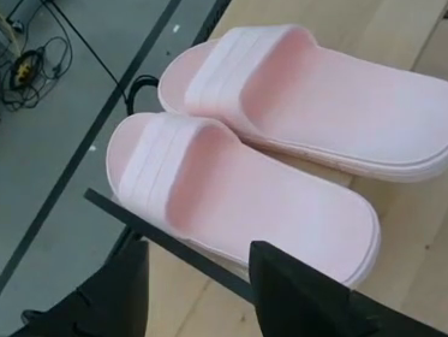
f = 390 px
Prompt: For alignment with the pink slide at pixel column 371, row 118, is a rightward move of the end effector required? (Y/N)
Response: Y

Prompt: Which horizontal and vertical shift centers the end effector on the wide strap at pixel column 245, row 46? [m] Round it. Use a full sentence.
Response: The horizontal and vertical correction to target the wide strap at pixel column 245, row 46 is 0.05 metres to the right and 0.06 metres up.

